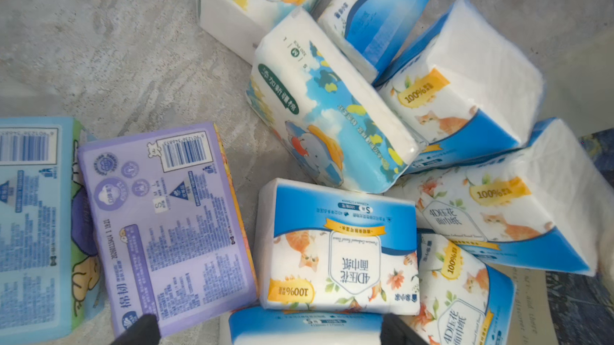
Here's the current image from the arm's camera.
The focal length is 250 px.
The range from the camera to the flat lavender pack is 0.17 metres.
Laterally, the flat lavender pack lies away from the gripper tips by 0.08 metres left.
